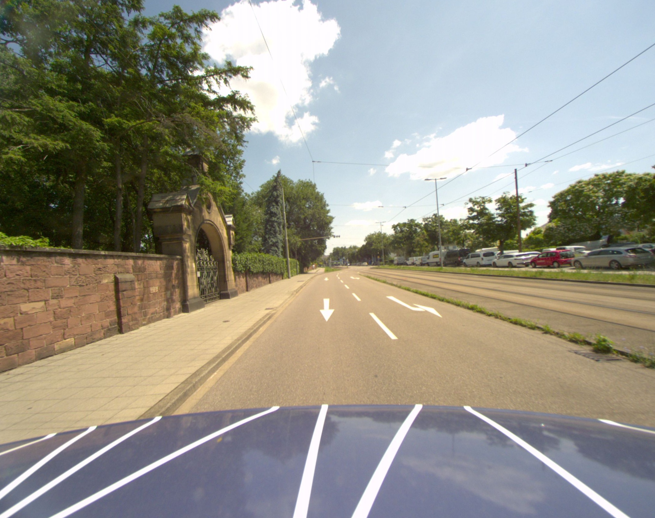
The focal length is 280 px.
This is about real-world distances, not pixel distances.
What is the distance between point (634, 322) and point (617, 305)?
2.21 m

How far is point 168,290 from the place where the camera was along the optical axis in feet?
28.1

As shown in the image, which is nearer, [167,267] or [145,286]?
[145,286]

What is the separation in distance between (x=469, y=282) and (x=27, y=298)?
57.9ft

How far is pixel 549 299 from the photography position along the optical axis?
30.7 ft

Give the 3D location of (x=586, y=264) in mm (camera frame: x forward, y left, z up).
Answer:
(20918, -19285, -399)

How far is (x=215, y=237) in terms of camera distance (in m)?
12.9

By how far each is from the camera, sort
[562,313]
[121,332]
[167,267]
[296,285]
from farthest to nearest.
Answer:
[296,285], [167,267], [562,313], [121,332]

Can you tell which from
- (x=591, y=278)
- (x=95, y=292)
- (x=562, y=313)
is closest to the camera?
(x=95, y=292)

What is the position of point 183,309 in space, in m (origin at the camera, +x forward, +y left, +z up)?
(9.16, 4.81, -1.70)

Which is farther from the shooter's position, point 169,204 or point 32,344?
point 169,204

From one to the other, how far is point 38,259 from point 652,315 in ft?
42.1

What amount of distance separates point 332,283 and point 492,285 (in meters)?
11.4

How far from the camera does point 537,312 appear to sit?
7669 mm

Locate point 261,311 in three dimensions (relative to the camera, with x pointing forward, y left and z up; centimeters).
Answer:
(1008, 242, -192)

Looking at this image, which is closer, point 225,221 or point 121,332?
point 121,332

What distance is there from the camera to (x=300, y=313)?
9594 millimetres

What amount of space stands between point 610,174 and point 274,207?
5315cm

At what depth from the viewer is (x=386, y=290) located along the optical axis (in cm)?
1556

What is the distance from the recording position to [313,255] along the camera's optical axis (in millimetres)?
50350

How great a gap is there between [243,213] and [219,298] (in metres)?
5.96

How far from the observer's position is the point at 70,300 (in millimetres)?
5323

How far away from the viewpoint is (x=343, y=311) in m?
9.38
